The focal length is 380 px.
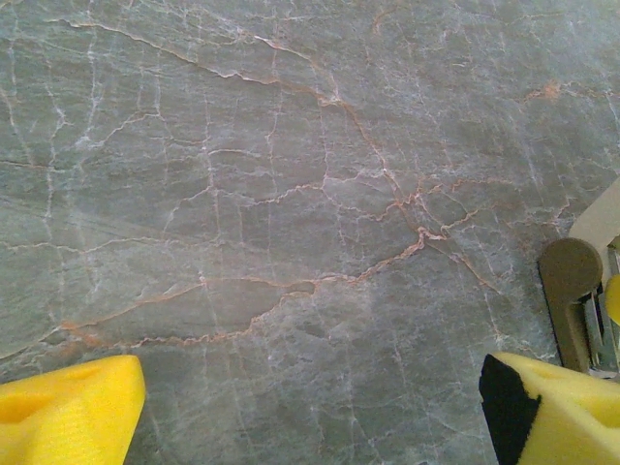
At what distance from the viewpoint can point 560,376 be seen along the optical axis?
7.6cm

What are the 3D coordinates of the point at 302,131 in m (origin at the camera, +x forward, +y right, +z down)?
(0.147, -0.001, -0.039)

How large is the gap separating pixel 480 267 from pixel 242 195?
10.6cm

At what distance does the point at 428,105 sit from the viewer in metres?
0.181

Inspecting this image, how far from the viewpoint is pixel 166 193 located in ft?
0.391

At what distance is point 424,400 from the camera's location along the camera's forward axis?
133mm

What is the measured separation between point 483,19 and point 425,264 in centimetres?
16.8

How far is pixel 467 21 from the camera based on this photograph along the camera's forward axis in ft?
0.709

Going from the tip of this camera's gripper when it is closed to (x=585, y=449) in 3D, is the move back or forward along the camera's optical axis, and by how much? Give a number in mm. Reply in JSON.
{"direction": "back", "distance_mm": 34}

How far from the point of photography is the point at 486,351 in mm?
150

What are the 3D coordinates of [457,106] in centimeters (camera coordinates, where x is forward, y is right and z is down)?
(18.9, 7.6, -6.4)

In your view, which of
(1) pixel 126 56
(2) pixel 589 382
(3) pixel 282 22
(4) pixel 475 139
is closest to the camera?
(2) pixel 589 382

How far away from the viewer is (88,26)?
126 mm

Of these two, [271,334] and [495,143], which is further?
[495,143]

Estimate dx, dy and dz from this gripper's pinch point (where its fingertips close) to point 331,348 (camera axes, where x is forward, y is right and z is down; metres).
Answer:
(0.032, 0.008, 0.003)

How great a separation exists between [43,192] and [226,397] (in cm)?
7.8

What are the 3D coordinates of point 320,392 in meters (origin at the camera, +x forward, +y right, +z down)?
(0.119, 0.005, 0.050)

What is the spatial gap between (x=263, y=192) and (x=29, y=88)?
77mm

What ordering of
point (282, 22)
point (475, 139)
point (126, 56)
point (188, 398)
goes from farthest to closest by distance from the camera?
point (475, 139)
point (282, 22)
point (126, 56)
point (188, 398)

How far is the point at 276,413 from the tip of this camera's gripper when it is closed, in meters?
0.028

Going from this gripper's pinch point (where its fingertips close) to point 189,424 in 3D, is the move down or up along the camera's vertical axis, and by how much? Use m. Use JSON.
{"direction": "down", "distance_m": 0.017}

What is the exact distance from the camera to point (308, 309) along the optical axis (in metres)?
0.126

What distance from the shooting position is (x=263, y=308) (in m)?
0.120

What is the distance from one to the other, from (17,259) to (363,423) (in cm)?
11.1

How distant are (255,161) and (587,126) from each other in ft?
0.723

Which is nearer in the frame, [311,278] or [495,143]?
[311,278]
